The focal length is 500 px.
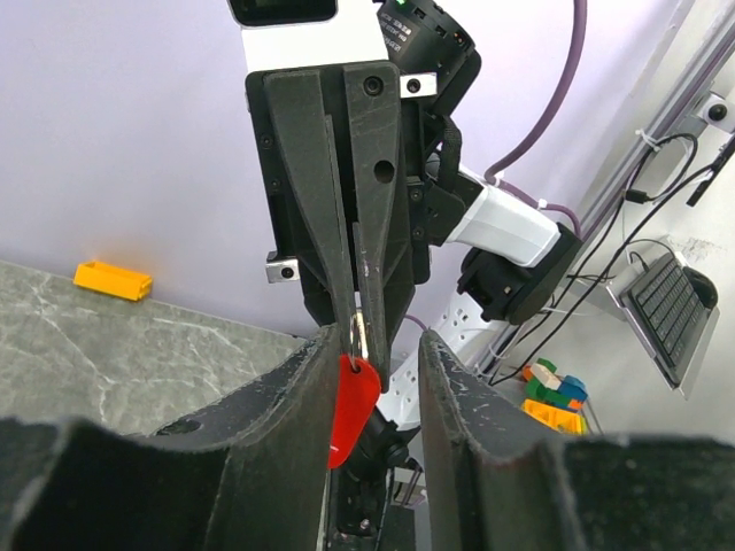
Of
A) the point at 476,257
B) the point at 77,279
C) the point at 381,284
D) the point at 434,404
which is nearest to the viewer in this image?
the point at 434,404

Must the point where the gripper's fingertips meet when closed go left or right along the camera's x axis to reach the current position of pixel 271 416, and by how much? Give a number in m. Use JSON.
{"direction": "left", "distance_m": 0.019}

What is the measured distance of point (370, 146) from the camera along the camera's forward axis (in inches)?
7.51

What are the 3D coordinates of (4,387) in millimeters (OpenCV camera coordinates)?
(-463, 143, 657)

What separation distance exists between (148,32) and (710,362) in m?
1.398

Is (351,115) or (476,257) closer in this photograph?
(351,115)

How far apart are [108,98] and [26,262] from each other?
34.4 cm

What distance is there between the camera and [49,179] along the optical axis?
782mm

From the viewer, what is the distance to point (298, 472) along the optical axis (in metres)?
0.087

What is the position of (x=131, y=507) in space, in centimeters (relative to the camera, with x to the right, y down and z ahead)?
(-1.9, 1.9, 4.1)

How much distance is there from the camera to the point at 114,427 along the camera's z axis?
664 mm

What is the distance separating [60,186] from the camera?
0.789m

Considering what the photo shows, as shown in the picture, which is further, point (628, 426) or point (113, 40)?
point (628, 426)

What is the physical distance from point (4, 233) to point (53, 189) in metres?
0.129

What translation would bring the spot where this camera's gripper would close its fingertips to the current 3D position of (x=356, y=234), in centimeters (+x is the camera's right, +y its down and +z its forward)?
(-0.7, -3.3, 3.3)

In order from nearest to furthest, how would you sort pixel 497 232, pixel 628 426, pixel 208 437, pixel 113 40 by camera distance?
pixel 208 437, pixel 497 232, pixel 113 40, pixel 628 426

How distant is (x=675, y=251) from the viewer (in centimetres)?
98.0

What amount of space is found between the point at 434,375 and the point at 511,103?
727 mm

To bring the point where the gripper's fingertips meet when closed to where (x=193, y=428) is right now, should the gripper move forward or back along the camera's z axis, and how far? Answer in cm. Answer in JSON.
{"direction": "back", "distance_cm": 7.4}

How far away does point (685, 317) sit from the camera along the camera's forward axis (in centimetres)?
77.9

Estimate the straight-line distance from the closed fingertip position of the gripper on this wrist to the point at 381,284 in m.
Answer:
0.031

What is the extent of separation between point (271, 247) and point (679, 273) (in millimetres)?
739

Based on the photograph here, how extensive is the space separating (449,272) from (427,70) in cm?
63.8

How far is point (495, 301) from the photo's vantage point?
54.4 cm

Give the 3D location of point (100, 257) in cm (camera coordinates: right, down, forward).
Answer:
(-44.9, -3.0, 86.2)

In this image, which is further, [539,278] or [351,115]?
[539,278]

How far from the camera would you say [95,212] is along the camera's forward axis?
0.814m
